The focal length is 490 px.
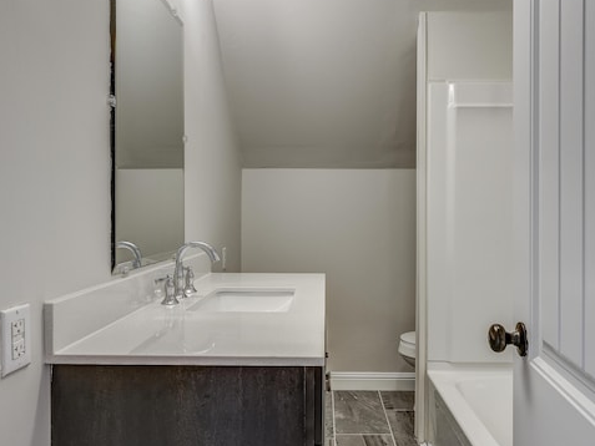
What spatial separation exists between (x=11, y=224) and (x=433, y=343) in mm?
2110

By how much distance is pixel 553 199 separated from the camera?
2.83 ft

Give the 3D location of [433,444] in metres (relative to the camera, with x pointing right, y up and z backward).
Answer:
(0.69, -1.12, -2.45)

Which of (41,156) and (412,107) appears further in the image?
(412,107)

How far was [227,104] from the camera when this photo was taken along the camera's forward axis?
9.84ft

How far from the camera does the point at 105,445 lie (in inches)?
41.6

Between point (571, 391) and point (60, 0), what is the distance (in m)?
1.31

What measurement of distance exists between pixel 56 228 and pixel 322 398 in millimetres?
702

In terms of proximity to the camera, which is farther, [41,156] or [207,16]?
[207,16]

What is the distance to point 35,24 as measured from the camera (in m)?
1.05

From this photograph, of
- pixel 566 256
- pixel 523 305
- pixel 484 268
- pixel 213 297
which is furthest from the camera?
pixel 484 268

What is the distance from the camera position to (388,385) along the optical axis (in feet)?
10.9

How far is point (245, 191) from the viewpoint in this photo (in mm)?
3428

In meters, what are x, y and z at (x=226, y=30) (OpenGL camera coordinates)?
(-0.39, 1.05, -2.72)

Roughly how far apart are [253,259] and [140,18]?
6.69ft

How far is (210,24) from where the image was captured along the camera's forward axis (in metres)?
2.58

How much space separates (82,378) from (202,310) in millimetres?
723

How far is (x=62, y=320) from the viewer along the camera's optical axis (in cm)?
111

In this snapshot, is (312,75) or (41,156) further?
(312,75)

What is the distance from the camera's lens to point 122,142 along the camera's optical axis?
1.50 m

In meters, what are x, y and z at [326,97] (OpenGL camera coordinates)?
(0.18, 0.76, -3.00)

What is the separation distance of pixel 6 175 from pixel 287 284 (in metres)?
1.32

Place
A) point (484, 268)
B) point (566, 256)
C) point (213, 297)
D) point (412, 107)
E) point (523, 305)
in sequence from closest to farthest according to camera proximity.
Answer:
1. point (566, 256)
2. point (523, 305)
3. point (213, 297)
4. point (484, 268)
5. point (412, 107)
